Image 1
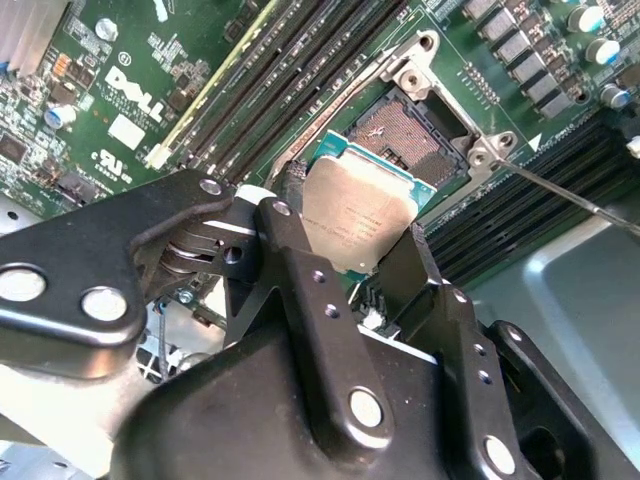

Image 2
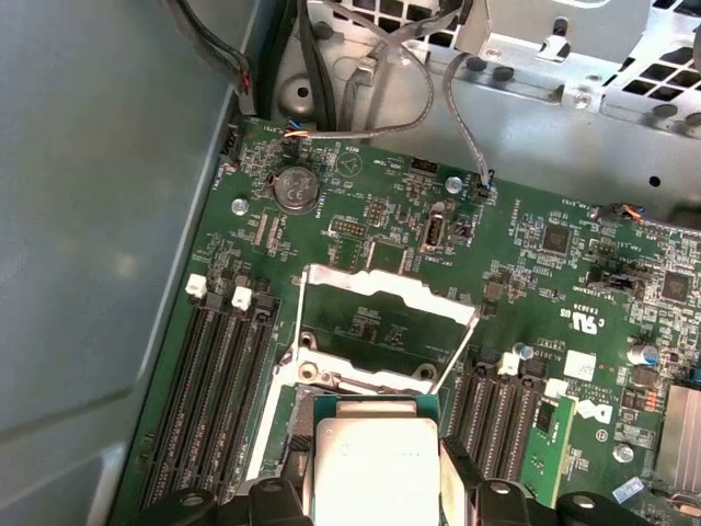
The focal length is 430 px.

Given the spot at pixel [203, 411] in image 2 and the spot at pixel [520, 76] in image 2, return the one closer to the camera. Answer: the spot at pixel [203, 411] in image 2
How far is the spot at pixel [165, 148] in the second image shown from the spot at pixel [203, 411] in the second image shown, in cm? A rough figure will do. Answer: 11 centimeters
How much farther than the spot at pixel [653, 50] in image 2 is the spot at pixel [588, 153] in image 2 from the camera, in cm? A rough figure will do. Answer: 4 centimeters
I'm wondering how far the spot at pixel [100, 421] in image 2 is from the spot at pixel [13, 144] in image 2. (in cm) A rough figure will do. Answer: 11 centimeters
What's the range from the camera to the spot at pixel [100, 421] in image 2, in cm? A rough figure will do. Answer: 16 centimeters
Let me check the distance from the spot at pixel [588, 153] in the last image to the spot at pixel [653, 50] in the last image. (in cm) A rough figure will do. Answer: 5 centimeters
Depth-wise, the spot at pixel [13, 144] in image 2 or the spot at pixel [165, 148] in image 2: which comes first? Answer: the spot at pixel [13, 144] in image 2
